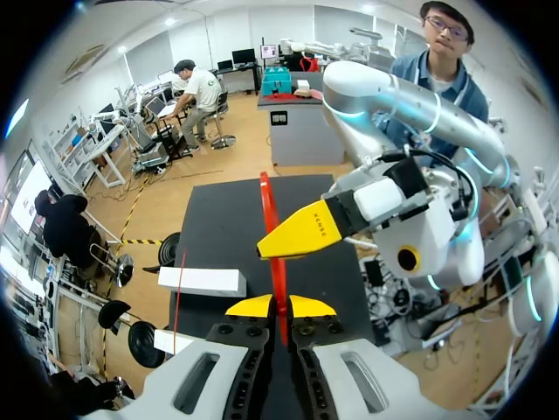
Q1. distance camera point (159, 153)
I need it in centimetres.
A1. About 202.3 cm

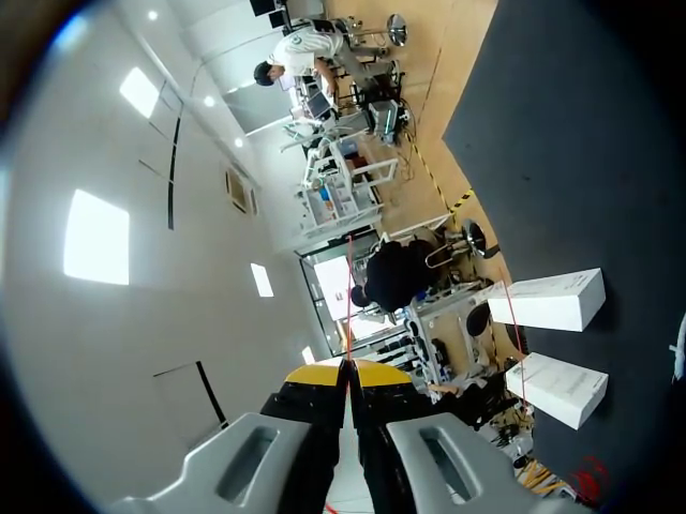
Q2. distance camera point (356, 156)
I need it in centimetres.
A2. About 474.6 cm

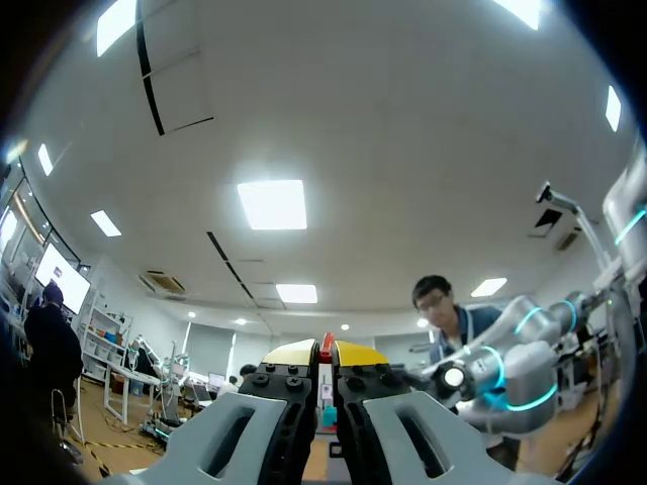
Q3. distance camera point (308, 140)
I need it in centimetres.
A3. About 143.1 cm

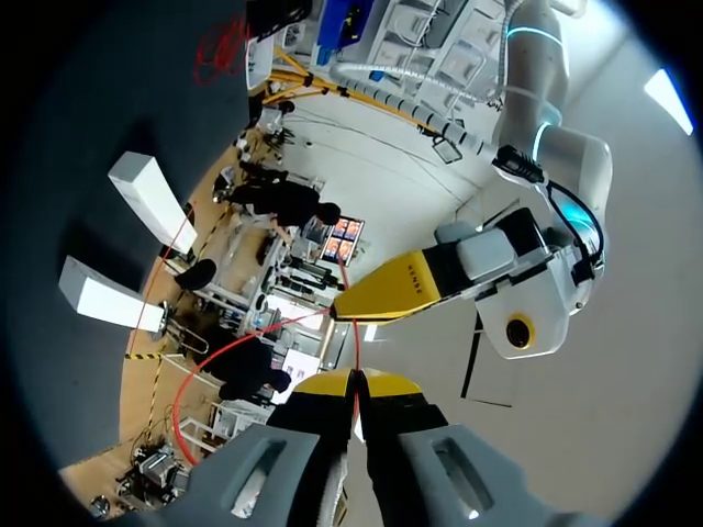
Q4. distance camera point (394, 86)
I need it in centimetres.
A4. About 151.4 cm

